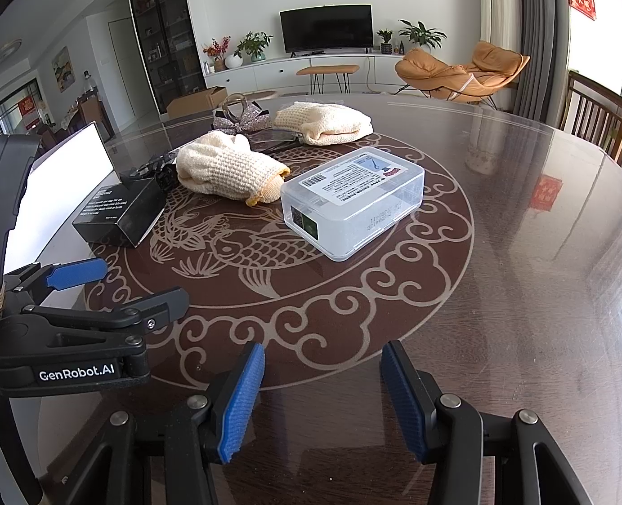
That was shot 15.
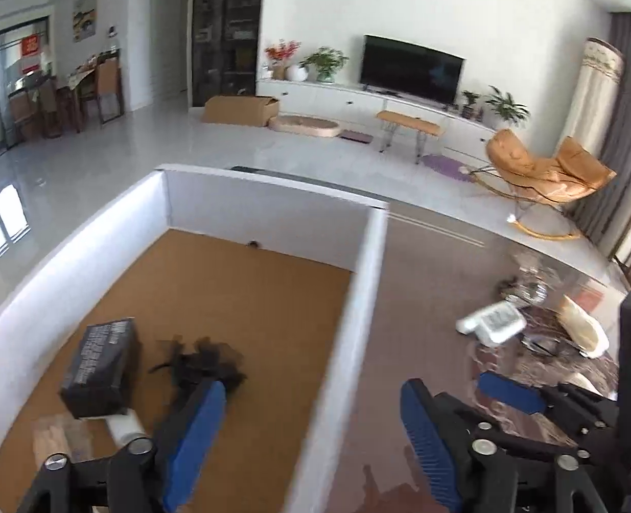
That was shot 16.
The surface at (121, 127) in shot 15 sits 3.153 meters from the camera.
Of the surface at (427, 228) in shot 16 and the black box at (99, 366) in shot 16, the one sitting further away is the surface at (427, 228) in shot 16.
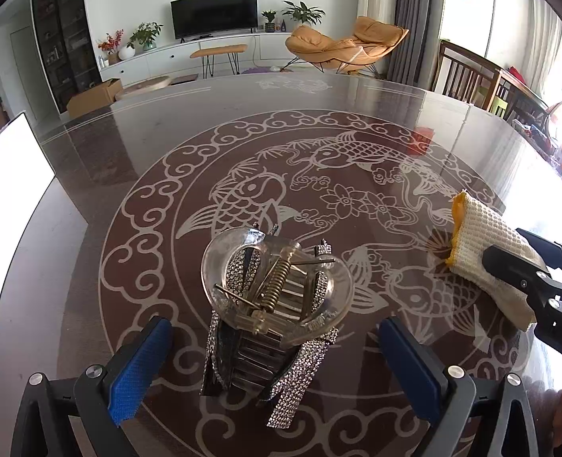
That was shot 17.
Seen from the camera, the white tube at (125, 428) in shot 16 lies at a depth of 0.192 meters.
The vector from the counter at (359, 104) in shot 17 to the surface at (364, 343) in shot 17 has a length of 0.263 meters.
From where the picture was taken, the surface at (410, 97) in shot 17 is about 0.309 meters away.
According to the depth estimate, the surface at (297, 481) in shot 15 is 0.088 meters from the camera.
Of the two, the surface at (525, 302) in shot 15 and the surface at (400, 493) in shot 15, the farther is the surface at (525, 302) in shot 15.
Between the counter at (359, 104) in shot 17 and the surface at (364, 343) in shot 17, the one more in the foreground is the surface at (364, 343) in shot 17.
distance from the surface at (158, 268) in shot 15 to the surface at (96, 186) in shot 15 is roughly 0.334 meters
